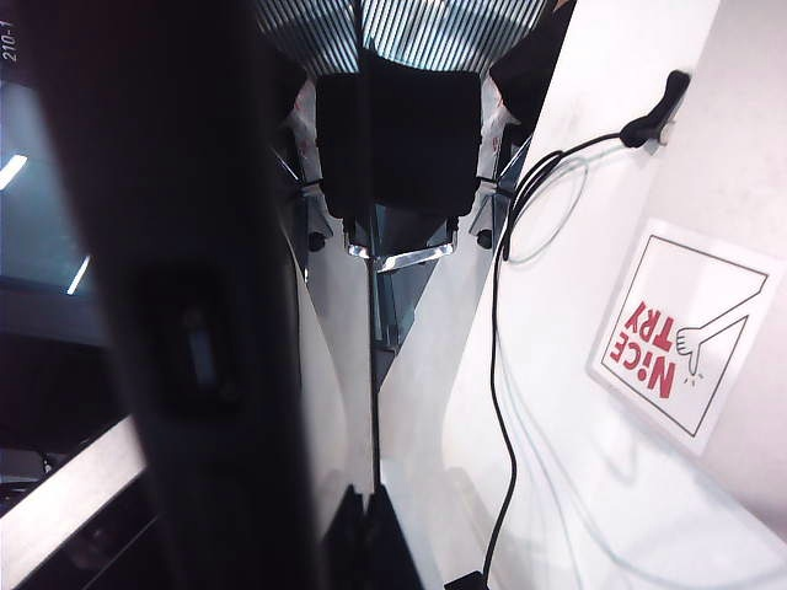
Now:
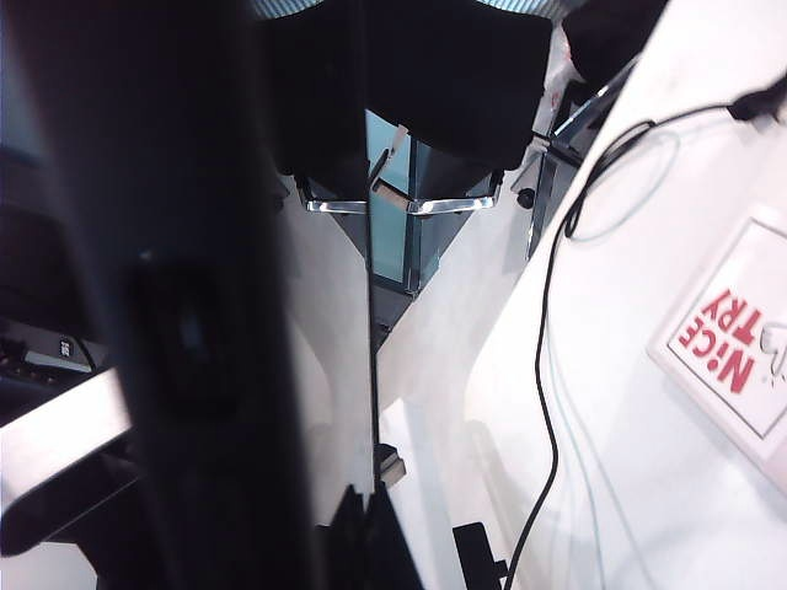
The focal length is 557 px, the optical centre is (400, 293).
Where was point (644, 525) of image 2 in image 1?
[615, 542]
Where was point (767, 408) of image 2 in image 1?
[693, 407]
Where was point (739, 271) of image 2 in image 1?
[648, 282]
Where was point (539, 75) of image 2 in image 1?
[472, 126]
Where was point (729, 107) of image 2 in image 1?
[620, 135]
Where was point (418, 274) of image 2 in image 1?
[396, 329]
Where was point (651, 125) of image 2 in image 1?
[560, 155]
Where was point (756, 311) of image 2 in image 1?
[669, 318]
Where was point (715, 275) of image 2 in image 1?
[630, 291]
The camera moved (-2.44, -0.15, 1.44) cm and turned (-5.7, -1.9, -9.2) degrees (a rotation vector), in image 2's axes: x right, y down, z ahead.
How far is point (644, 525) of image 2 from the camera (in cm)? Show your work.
Same point in image 1: (615, 542)
Lens distortion: small
Corrected for the turn = (615, 542) rotated by (5.7, 1.9, 9.2) degrees = (590, 512)
Disparity in x = 590 - 644 = -54 px
Pixels from centre = 590 - 400 = 190 px
Depth = (focal length × move right - pixels from centre × move ahead) / disparity = (557 × (-2.44) - 190 × 1.44) / (-54) = (-1359.08 - 273.6) / (-54) = -1632.68 / (-54) = 30.2 cm
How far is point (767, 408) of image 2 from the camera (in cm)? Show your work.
Same point in image 1: (693, 407)
Lens distortion: small
Corrected for the turn = (693, 407) rotated by (5.7, 1.9, 9.2) degrees = (693, 398)
Disparity in x = 693 - 767 = -74 px
Pixels from centre = 693 - 400 = 293 px
Depth = (focal length × move right - pixels from centre × move ahead) / disparity = (557 × (-2.44) - 293 × 1.44) / (-74) = (-1359.08 - 421.92) / (-74) = -1781 / (-74) = 24.1 cm
